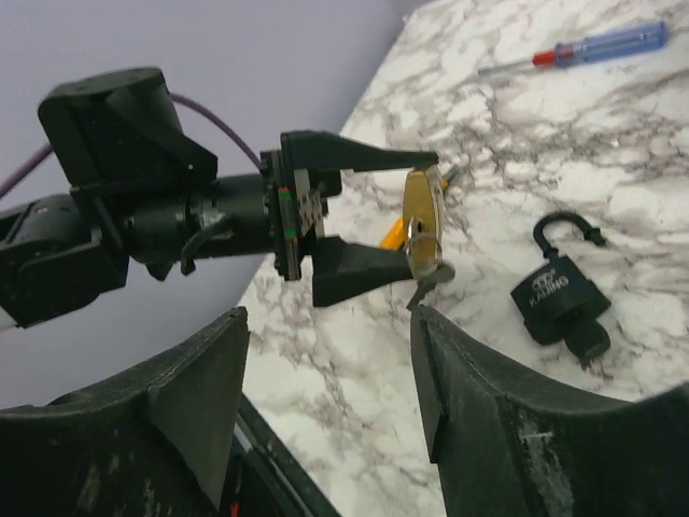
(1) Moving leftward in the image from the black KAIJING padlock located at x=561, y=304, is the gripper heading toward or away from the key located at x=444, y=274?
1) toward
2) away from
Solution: 1
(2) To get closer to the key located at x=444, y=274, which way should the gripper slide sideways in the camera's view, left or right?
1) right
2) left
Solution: 1
